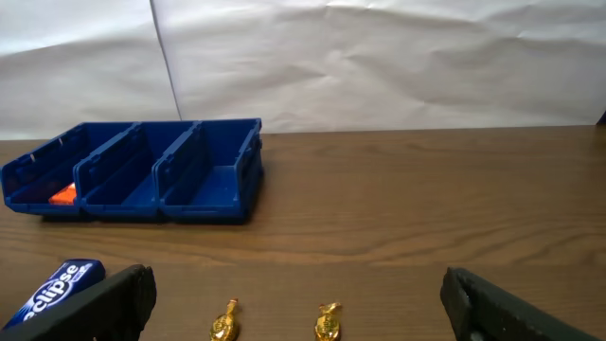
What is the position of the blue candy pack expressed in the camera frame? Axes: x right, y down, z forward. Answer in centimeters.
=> (-21.0, 9.5, 29.2)
